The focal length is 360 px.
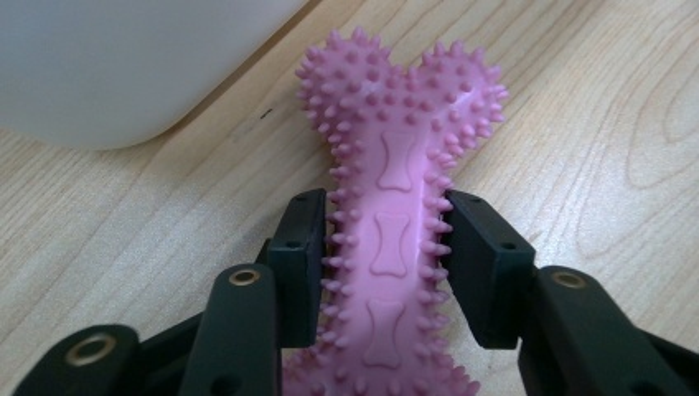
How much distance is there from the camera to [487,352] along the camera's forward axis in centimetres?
10.8

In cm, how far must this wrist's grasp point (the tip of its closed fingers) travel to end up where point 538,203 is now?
5.2

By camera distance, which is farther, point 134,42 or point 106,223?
point 106,223

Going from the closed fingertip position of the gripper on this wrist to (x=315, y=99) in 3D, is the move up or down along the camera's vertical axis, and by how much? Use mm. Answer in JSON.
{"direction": "up", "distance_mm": 31}

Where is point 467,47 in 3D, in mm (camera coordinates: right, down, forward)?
(42, -54, 126)

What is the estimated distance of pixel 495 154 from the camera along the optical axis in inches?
4.68

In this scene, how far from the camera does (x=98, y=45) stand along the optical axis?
0.248 ft

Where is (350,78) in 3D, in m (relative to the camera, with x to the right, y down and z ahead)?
(0.000, -0.028, 0.084)

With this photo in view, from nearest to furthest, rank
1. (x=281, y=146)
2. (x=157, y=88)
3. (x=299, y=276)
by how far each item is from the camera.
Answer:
(x=299, y=276)
(x=157, y=88)
(x=281, y=146)

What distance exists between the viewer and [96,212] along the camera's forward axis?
11.6 centimetres

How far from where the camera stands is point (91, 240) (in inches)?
4.50

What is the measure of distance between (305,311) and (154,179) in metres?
0.077

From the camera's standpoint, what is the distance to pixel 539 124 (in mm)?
121

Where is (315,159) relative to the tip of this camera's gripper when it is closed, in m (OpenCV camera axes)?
(-0.021, -0.020, 0.006)

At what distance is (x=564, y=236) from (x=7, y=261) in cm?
17.7

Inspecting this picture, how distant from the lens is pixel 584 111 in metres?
0.121

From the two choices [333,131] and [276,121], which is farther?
[276,121]

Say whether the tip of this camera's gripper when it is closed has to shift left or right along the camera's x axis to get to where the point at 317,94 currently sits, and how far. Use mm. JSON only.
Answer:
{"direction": "left", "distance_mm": 17}

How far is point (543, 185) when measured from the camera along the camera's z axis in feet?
0.384

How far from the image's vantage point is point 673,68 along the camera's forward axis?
0.124m

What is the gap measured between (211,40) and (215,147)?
0.116ft

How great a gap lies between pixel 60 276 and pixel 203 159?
0.189 feet

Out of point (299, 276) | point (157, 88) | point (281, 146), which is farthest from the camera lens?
point (281, 146)

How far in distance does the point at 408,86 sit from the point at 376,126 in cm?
1.2

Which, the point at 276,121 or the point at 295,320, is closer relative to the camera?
the point at 295,320

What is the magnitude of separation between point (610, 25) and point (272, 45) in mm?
121

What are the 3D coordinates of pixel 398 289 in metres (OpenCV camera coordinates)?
(0.010, 0.019, 0.075)
